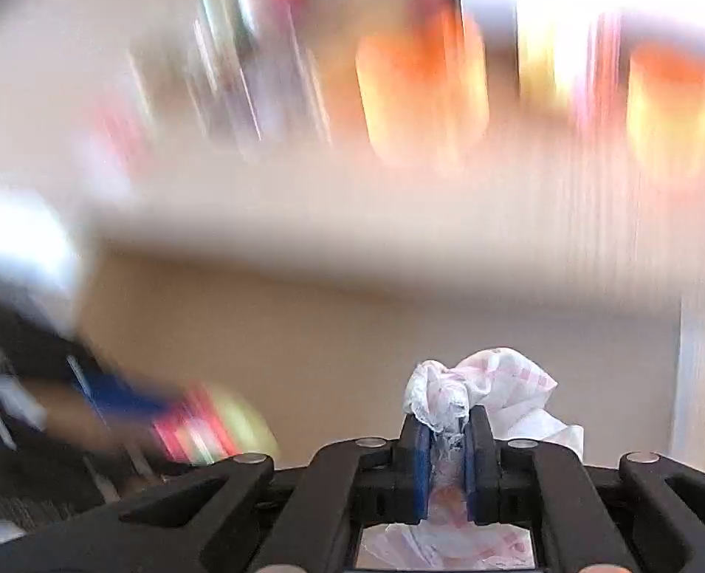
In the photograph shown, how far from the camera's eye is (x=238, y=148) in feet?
0.93

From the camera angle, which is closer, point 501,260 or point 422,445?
point 422,445

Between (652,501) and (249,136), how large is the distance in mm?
264

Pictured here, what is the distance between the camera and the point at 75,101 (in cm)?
34.2

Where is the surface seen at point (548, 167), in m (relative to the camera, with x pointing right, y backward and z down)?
(0.089, -0.236, -0.055)

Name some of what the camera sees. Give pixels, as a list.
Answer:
- light wooden drawer (289, 320)

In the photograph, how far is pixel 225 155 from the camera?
0.933ft

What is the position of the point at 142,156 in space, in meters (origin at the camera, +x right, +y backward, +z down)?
(-0.126, -0.300, -0.074)

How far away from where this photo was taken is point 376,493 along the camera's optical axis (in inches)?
3.32

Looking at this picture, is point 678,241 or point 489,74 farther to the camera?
point 489,74

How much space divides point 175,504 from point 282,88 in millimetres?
259

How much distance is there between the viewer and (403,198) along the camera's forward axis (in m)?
0.25

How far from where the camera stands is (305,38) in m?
0.30

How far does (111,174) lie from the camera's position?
0.30 m

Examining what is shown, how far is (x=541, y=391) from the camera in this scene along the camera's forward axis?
4.94 inches

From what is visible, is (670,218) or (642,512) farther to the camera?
(670,218)

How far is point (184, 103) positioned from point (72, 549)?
29.2cm

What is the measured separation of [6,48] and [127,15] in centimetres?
16.8
